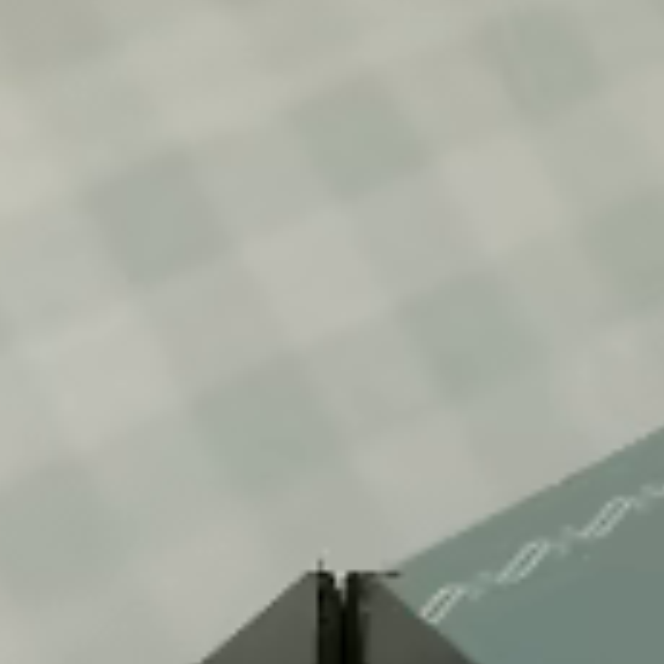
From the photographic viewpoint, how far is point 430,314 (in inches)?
18.69

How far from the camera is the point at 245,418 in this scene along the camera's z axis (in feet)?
1.469

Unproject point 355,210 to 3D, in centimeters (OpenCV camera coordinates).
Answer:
(0.8, -4.1, 47.6)

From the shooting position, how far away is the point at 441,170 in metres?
0.488

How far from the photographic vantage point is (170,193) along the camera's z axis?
45.8 centimetres

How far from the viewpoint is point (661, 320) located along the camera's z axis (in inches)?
19.67

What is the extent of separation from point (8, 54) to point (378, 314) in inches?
5.75

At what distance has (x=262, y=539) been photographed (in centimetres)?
44.0

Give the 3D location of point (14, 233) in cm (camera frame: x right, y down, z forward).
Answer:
(-10.0, -3.1, 44.1)

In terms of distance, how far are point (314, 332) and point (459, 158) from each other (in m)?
0.085

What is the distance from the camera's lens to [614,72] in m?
0.520

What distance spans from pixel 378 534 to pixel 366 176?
12.3cm

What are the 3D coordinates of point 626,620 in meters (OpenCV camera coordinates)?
(0.100, 0.098, 0.466)

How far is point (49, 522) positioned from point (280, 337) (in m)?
0.095

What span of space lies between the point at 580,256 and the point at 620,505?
90mm

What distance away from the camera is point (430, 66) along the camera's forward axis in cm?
49.4

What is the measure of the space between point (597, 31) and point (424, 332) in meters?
0.137

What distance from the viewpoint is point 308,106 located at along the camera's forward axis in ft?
1.569
